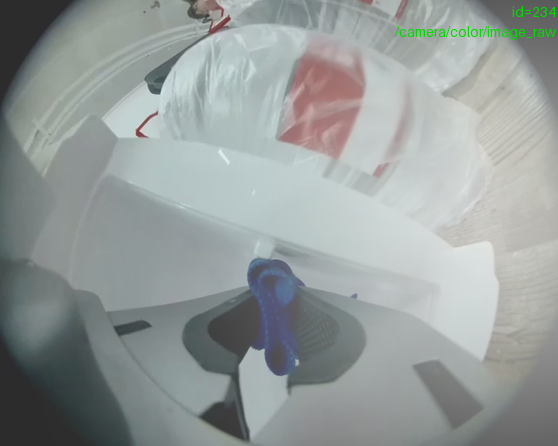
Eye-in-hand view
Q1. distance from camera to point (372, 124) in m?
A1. 0.078

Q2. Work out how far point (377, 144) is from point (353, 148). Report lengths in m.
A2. 0.022

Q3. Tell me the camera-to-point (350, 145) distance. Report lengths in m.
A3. 0.094

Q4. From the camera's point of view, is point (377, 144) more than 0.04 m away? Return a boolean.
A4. True

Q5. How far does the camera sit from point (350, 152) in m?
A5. 0.097

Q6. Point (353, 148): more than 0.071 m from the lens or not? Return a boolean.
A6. True

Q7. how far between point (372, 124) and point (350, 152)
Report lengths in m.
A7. 0.030

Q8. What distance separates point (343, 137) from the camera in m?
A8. 0.091

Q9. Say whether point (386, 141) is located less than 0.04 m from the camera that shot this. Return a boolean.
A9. False

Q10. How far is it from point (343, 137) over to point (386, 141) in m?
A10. 0.039

